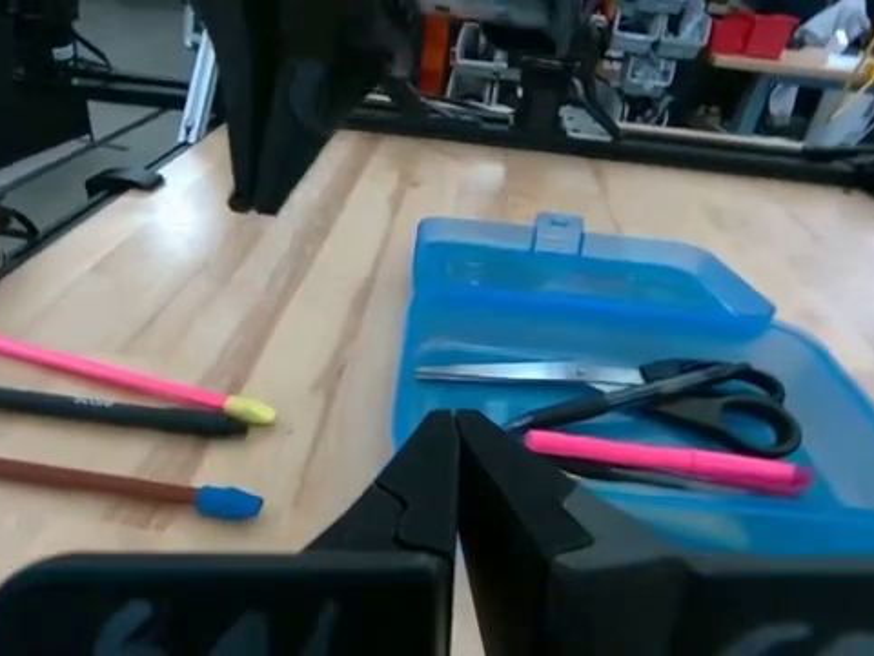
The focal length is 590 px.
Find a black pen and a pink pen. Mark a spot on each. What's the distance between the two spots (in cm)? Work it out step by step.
Black pen: pixel (175, 420), depth ≈ 27.2 cm
Pink pen: pixel (774, 476), depth ≈ 25.5 cm
Difference in the image plane ≈ 26.8 cm
Depth difference = 27.2 − 25.5 = 1.7 cm
Straight-line distance = √(difference in the image plane² + depth difference²) = √(26.8² + 1.7²) = 26.9 cm
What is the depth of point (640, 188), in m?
0.590
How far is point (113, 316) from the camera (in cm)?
34.5
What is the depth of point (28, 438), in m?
0.264
